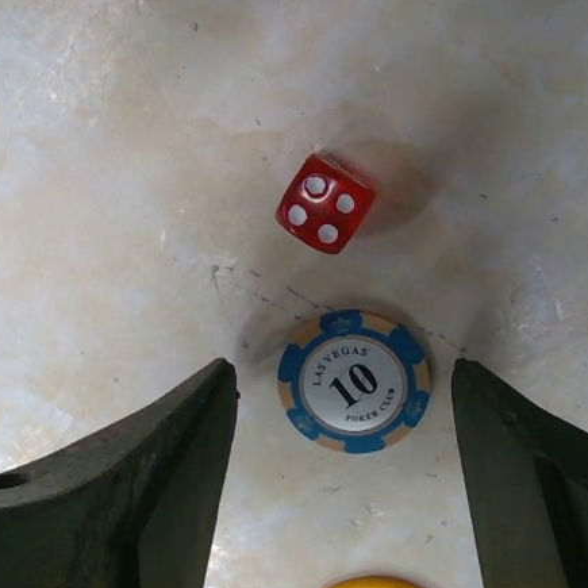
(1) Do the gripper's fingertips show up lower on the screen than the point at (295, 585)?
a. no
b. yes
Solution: a
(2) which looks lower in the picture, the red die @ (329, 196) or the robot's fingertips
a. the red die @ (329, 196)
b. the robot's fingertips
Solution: b
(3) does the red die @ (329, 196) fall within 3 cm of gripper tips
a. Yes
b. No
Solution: b
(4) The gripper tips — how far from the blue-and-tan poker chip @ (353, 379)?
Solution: 0.007 m
